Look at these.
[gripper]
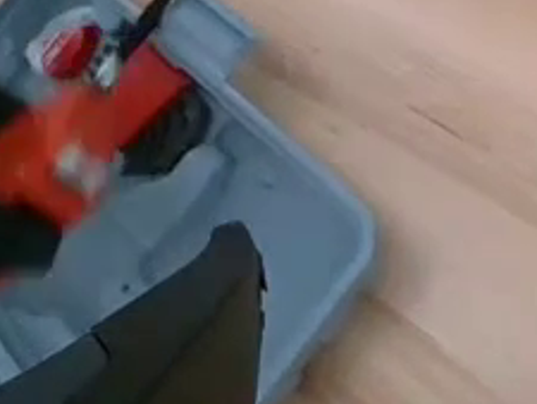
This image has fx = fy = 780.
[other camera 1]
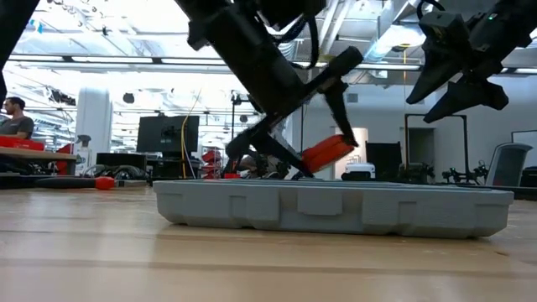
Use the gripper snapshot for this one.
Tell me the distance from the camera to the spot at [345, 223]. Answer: roughly 0.243 m
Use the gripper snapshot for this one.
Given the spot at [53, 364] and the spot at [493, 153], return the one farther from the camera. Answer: the spot at [493, 153]
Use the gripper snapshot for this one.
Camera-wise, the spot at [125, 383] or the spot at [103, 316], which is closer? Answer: the spot at [125, 383]
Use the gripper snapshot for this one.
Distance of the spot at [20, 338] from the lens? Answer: roughly 0.289 m
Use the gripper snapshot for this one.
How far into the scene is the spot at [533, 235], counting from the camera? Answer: roughly 0.223 m
